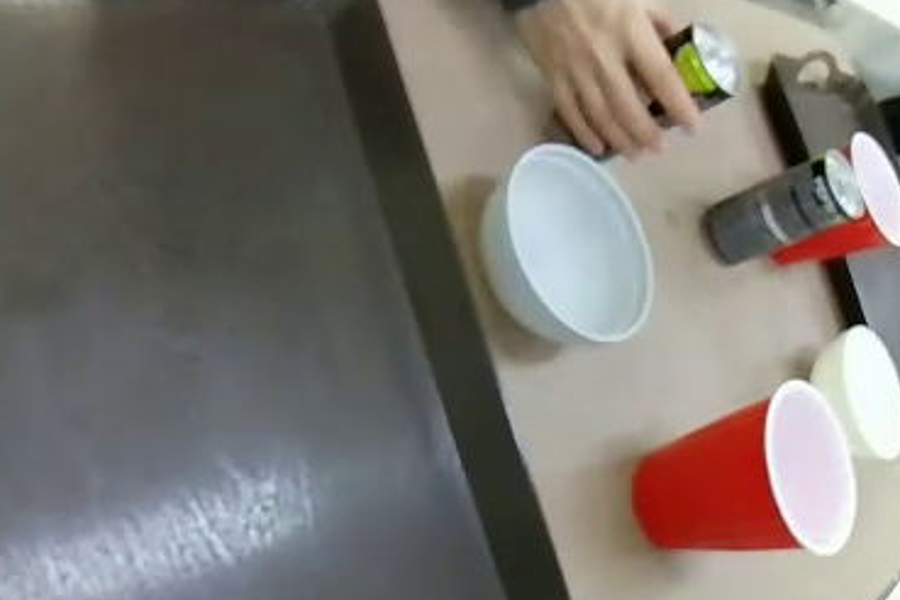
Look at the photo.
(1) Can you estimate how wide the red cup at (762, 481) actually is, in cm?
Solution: Just about 8.1cm.
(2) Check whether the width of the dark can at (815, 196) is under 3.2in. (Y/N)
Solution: Y.
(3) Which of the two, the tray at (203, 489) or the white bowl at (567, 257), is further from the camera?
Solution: That would be the white bowl.
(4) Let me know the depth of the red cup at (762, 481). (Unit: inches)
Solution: It's roughly 18.1in from the lens.
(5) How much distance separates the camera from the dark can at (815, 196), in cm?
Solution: Roughly 60.2cm.
